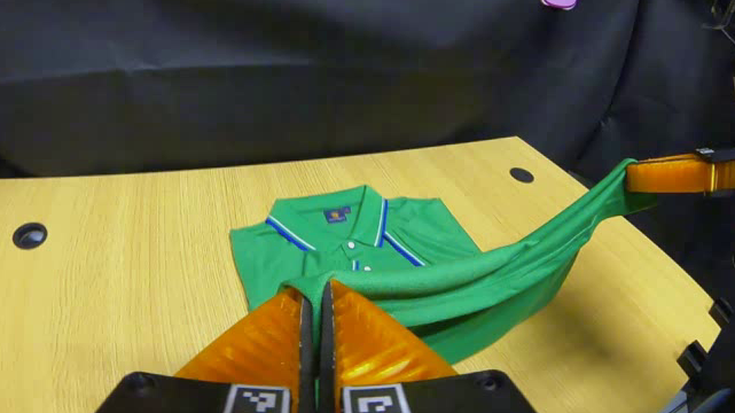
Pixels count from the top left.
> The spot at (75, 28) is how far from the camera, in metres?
Its depth is about 0.294 m.
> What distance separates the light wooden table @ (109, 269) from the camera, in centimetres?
About 32.8 cm from the camera.
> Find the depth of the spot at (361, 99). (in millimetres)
Its depth is about 557 mm.
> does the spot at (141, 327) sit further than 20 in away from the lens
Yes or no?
No
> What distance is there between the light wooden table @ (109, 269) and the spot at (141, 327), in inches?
That's roughly 3.7 in.
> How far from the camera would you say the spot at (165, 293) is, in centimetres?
Its depth is about 32.8 cm.
